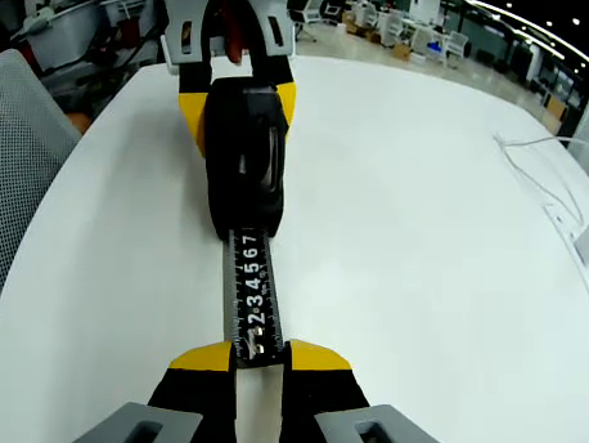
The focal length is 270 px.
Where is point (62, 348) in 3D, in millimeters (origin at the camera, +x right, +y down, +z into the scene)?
(-127, 76, 99)

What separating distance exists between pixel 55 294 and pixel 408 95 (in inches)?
19.90

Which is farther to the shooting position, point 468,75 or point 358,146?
point 468,75

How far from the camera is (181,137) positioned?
9.35 inches

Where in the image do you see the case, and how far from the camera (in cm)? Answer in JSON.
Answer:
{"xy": [247, 155], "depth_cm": 13.7}

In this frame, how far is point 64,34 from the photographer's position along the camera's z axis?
1.939 feet

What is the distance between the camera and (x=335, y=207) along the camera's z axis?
19.8 centimetres

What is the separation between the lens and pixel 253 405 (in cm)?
10.8

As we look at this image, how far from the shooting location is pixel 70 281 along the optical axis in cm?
12.7

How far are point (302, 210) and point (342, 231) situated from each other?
3.2 cm

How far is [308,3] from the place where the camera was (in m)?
2.717

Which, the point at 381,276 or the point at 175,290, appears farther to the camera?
the point at 381,276

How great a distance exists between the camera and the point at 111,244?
0.151m

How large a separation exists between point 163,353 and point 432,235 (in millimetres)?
197

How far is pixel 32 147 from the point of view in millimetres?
176

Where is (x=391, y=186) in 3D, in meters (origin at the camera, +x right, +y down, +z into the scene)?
(0.085, -0.029, 0.225)

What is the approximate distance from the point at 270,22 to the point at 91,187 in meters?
0.196

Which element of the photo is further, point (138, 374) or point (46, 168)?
point (46, 168)
